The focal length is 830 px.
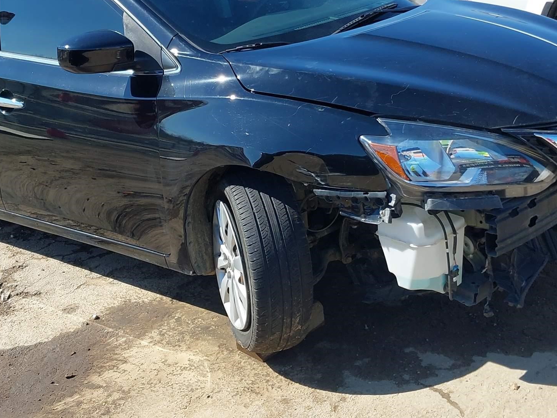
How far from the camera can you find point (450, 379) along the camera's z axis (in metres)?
3.23

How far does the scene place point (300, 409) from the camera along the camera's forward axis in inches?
125

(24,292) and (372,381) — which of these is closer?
(372,381)

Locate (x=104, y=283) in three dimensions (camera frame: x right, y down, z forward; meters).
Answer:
(-0.91, 0.39, 4.38)

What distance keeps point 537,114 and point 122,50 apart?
5.38 ft

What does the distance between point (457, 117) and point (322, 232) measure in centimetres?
73

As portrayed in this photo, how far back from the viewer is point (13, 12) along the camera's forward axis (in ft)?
13.5

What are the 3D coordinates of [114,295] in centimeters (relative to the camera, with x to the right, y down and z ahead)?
(-83, 44, 423)

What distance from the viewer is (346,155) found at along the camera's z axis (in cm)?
293

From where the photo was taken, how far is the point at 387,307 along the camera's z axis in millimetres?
3748

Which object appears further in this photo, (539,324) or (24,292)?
(24,292)

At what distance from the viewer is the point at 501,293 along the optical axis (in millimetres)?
3740

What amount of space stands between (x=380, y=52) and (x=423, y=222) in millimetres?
743

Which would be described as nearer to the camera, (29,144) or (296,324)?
(296,324)

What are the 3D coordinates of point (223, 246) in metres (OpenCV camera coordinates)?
(-0.23, 0.15, 3.42)

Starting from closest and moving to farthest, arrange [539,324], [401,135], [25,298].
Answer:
[401,135], [539,324], [25,298]

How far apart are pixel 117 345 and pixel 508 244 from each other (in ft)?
5.91

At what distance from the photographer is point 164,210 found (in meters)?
3.53

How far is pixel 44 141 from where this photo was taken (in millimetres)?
3899

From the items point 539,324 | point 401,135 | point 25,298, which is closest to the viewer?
point 401,135

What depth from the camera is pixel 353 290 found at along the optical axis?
3.94 m

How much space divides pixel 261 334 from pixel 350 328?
53cm

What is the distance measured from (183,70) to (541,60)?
145 centimetres
